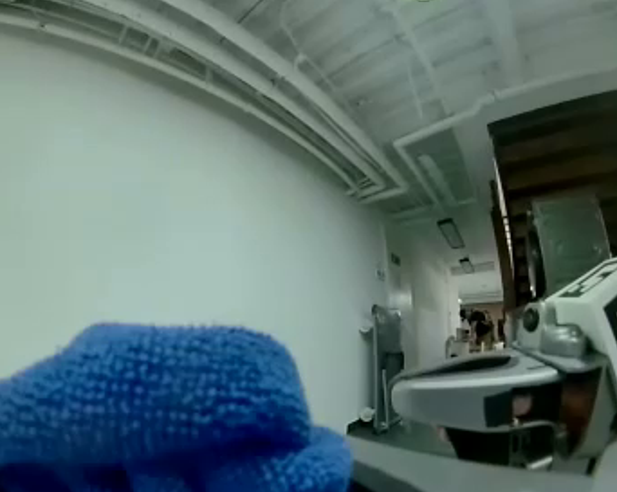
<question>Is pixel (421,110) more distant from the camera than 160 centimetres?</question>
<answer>Yes</answer>
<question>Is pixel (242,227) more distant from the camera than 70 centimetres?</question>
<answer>Yes</answer>
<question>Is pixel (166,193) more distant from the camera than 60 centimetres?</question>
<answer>Yes</answer>
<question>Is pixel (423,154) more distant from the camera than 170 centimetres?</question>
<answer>Yes</answer>
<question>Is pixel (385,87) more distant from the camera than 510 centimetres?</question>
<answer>No</answer>
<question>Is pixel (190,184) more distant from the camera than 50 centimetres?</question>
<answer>Yes</answer>
